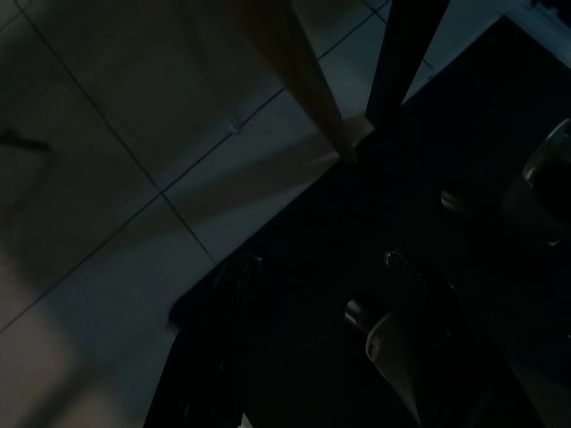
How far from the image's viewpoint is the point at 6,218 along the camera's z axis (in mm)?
831

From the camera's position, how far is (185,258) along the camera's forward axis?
0.748m

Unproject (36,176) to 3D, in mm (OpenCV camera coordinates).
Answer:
(-592, -82, 833)

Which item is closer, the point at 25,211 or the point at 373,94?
the point at 373,94

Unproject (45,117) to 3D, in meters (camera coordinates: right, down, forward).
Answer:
(-0.577, -0.224, 0.845)

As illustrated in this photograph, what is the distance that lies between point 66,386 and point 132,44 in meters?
0.776

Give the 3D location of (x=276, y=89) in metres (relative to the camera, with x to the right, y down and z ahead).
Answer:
(-0.030, -0.262, 0.771)

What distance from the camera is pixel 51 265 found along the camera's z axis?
31.36 inches

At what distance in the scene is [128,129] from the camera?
2.668 feet

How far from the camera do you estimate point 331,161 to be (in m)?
0.729

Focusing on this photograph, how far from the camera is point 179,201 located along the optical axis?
2.520 ft

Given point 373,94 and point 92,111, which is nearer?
point 373,94

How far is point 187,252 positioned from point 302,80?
47.5 cm

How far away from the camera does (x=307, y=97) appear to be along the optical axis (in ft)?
1.437

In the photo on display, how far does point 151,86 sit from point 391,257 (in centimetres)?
84.5

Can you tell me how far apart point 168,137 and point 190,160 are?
77mm

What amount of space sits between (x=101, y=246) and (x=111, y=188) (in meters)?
0.130

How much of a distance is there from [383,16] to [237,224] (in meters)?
0.535

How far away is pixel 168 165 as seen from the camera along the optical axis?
785 mm

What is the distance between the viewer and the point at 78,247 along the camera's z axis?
0.792 meters
